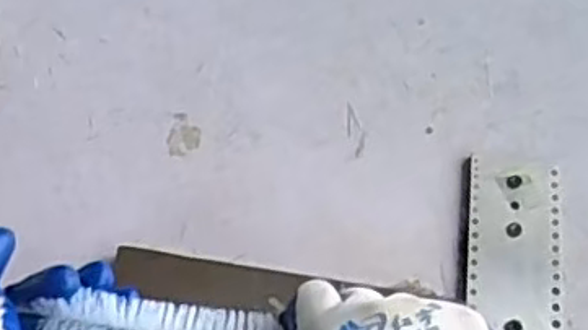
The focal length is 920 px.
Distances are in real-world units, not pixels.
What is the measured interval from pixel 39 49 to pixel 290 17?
15.2cm

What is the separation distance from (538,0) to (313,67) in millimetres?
155

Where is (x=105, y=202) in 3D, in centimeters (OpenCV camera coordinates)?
(-10.2, 2.0, 49.1)

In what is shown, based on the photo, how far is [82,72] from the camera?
0.53 meters

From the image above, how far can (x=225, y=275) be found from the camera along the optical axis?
46.5cm

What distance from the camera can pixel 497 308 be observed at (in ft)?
1.57

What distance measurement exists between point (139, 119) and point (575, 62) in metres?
0.27

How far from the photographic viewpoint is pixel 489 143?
0.53 metres

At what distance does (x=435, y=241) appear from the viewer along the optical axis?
49.6cm

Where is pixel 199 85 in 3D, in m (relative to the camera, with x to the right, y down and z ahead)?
(-0.055, -0.047, 0.535)

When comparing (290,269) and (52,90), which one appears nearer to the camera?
(290,269)

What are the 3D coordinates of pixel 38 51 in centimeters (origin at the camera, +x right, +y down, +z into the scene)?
(-15.1, -6.7, 53.5)

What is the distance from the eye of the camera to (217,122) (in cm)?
52.4

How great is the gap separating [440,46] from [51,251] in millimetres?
262

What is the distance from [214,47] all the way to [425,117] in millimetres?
132

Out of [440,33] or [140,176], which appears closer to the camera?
[140,176]

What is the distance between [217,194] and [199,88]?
69 mm

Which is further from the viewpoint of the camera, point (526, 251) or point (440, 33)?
point (440, 33)

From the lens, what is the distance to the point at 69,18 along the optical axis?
54.8cm

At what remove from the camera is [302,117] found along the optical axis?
529 millimetres

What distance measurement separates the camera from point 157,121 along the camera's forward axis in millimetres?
521
